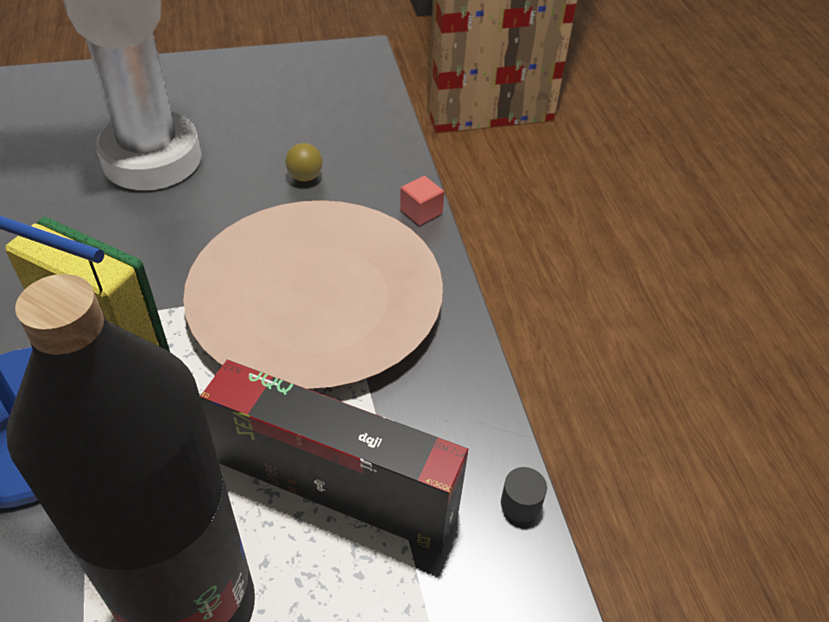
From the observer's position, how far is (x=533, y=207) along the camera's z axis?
189.6cm

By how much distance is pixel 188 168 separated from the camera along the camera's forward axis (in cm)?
85.1

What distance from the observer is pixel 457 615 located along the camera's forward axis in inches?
21.85

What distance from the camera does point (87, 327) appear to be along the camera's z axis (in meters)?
0.32

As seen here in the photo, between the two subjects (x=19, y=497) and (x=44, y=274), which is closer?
(x=44, y=274)

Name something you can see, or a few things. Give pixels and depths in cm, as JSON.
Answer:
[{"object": "bottle", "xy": [125, 463], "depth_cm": 35.1}, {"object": "box", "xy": [336, 454], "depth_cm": 54.1}]

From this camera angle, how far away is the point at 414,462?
53.2 cm

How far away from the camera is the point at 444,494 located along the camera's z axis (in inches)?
20.49

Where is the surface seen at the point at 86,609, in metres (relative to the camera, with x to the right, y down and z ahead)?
(-0.225, 0.205, 0.548)

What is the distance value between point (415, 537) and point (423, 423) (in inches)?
4.20

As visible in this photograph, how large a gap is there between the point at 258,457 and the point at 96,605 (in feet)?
0.48

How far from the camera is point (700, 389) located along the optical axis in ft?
5.10

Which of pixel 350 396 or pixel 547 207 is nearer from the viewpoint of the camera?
pixel 350 396

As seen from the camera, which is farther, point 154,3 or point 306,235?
point 306,235

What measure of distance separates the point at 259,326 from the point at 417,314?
0.467ft

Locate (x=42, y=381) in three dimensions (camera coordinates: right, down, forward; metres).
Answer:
(-0.155, 0.029, 0.334)

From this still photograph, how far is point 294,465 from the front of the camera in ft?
1.89

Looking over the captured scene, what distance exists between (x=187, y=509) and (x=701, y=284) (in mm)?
1543
